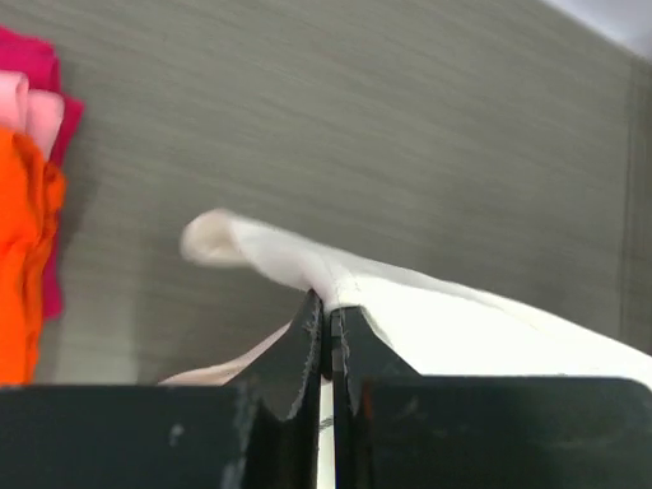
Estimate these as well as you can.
> Range to the spot at [115, 134]?
About 39.3 centimeters.
> Tell me how far into the scene the spot at [643, 297] sits, measured from the camera.
The camera is 59.9 centimeters from the spot at [643, 297].
> Please tell me the depth of the spot at [287, 371] as seen from the camera.
8.7 centimeters.
